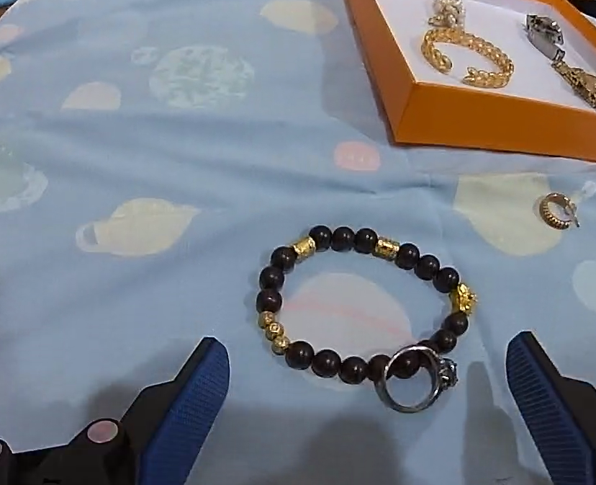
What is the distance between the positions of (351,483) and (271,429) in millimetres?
27

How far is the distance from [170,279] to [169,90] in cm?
10.1

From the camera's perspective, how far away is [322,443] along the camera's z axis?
11.3cm

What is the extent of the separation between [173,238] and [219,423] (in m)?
0.063

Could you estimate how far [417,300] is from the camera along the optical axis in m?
0.144

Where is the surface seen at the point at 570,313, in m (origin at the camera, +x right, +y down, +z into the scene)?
(0.102, 0.028, 0.143)

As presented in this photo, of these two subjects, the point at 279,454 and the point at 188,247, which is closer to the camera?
the point at 279,454

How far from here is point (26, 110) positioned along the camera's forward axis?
0.580 ft

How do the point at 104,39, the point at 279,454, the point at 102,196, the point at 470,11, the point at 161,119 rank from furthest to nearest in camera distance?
the point at 470,11
the point at 104,39
the point at 161,119
the point at 102,196
the point at 279,454

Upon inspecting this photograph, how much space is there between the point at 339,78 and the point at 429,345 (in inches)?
5.61

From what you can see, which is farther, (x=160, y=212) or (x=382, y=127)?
(x=382, y=127)

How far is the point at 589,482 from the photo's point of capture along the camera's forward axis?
57 mm

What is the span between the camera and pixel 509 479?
4.23 inches

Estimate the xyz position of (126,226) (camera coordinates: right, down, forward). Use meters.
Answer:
(-0.061, -0.005, 0.147)

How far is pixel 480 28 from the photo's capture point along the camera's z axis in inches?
11.02

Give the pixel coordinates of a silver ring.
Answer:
[415,379]

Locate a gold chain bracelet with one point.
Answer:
[466,58]

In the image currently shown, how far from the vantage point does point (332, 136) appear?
0.185m

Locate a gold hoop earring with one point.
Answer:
(553, 210)

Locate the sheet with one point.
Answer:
[77, 127]

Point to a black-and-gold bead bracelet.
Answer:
(358,303)

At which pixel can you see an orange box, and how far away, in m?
(538, 127), 0.179 m

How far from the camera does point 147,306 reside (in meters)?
0.131
